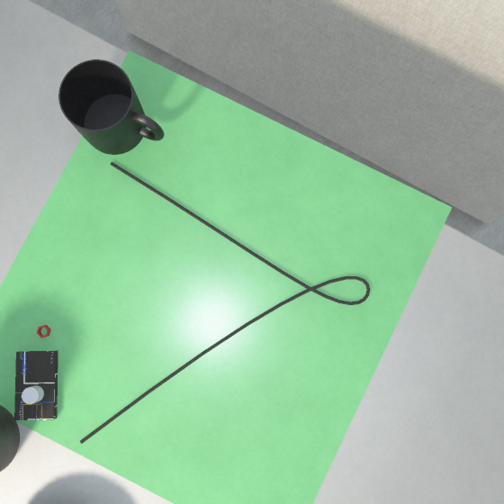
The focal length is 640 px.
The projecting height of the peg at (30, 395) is 1.8 cm.
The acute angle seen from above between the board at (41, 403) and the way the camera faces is 4 deg.
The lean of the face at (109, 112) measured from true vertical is 90 deg.
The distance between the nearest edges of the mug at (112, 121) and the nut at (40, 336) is 20.7 cm.
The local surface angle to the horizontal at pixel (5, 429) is 89 deg.
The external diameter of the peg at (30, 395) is 1.8 cm.
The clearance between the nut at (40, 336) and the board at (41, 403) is 1.5 cm.
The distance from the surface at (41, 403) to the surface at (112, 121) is 32.8 cm.
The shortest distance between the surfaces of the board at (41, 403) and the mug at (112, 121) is 23.1 cm.
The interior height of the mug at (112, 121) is 9.2 cm.
